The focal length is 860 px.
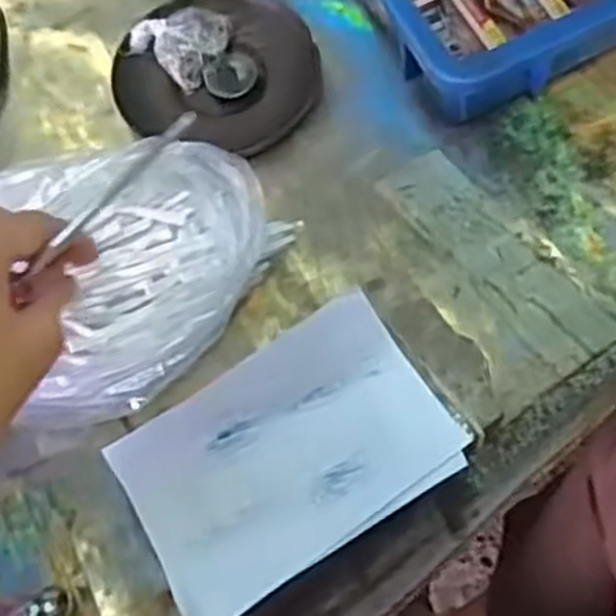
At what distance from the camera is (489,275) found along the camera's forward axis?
46.0cm

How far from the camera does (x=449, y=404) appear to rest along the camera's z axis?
1.324 feet

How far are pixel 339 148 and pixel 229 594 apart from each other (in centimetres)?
24.0

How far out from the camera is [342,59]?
0.51 metres

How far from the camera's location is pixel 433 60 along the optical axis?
0.43m

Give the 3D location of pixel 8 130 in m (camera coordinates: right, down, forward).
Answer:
(-0.172, -0.104, 0.511)

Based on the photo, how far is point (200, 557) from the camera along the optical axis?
0.39 m

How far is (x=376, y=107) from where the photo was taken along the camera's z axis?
0.50 m

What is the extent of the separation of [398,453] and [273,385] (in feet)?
0.21

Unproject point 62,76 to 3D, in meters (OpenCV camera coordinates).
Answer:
(-0.146, -0.139, 0.520)

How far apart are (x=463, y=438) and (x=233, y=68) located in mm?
251

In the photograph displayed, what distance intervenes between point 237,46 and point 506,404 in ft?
0.85

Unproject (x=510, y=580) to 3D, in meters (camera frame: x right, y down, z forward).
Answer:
(0.145, 0.188, 0.631)

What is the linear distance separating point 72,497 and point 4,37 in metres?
0.27

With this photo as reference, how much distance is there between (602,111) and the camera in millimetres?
484

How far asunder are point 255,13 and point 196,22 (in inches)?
1.40

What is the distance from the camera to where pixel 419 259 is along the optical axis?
0.47m

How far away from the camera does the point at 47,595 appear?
1.380 ft

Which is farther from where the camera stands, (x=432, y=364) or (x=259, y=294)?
(x=259, y=294)
